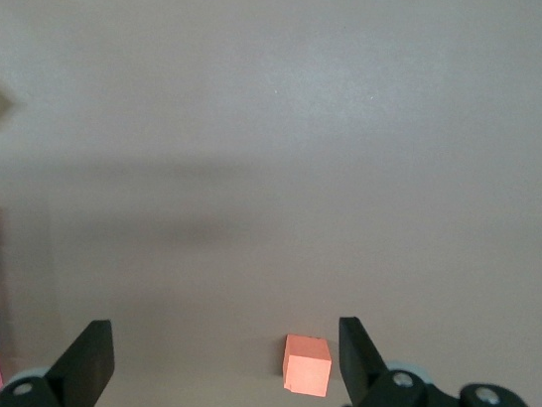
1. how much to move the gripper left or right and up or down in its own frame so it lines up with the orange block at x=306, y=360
Move the gripper 9.2 cm to the right and 24.0 cm down.
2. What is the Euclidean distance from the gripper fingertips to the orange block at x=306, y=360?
About 44.4 cm from the orange block at x=306, y=360.
